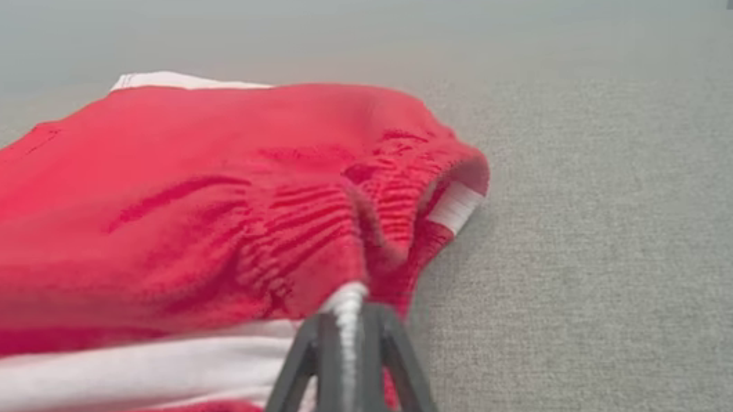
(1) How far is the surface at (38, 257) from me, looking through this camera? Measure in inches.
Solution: 5.0 inches.
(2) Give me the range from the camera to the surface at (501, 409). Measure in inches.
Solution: 7.8 inches.
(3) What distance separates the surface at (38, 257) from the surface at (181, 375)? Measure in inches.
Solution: 1.5 inches.
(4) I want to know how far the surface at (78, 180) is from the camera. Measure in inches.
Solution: 12.3 inches.
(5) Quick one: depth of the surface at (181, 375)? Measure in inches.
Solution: 4.5 inches.
